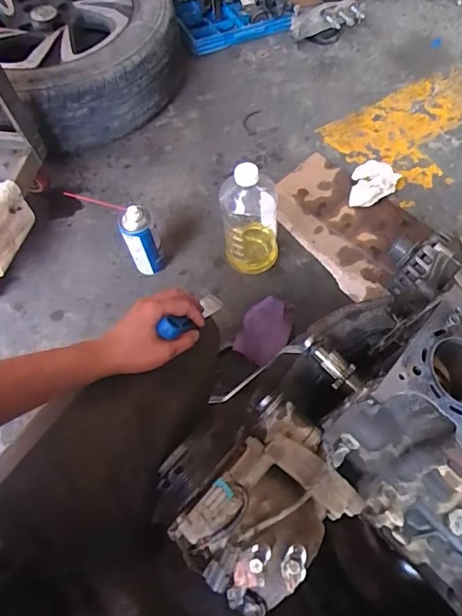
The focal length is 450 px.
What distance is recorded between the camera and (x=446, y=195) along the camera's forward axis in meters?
1.050

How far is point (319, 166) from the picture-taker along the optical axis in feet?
3.608

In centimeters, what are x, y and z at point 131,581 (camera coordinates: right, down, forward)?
(-9.5, 26.3, 48.5)

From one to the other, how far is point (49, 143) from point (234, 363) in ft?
2.379

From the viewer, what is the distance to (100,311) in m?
0.987

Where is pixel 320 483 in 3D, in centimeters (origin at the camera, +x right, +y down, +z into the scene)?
(10.6, 20.1, 54.5)

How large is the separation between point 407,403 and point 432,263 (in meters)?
0.225

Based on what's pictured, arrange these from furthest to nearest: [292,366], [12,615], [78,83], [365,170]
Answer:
[365,170]
[78,83]
[292,366]
[12,615]

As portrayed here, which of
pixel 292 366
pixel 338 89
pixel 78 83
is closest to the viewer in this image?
pixel 292 366

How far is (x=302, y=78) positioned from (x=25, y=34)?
2.409 ft

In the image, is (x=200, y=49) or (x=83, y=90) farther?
(x=200, y=49)

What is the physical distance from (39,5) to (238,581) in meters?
1.355

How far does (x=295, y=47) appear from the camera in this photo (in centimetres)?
130.2

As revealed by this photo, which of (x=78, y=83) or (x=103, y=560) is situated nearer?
(x=103, y=560)

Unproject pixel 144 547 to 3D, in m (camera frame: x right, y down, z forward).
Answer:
(-0.089, 0.249, 0.520)

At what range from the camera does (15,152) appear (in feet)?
3.493

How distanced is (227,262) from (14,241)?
1.412 ft

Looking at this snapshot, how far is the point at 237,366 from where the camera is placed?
888 mm

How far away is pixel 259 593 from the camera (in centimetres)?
52.4

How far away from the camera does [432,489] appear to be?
21.47 inches

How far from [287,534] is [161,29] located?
110.3cm

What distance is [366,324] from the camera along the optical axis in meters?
0.768
